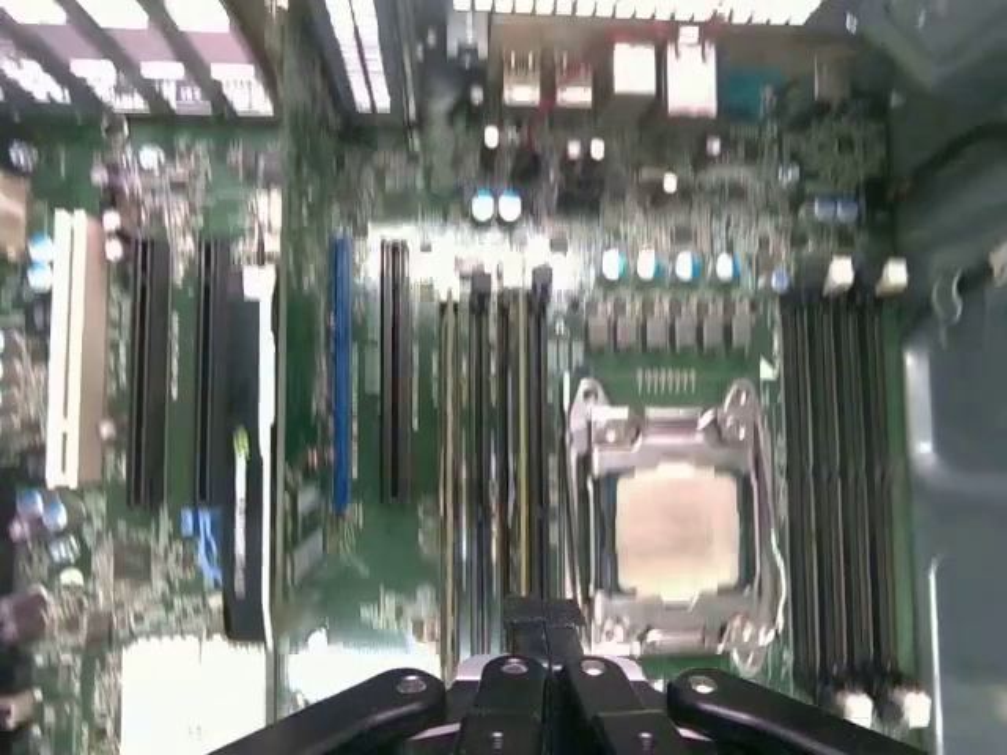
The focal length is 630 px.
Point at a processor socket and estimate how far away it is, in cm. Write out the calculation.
Position in the image: (672, 504)
Edges: (675, 408), (675, 653)
Size in pixels = 653 - 408 = 245 px
Real size ≈ 8.5 cm
Distance from the camera = focal length · real size / size in pixels = 630 · 8.5 / 245 = 21.9 cm
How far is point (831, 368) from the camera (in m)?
0.227
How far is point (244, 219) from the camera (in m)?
0.216
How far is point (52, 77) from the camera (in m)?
0.189
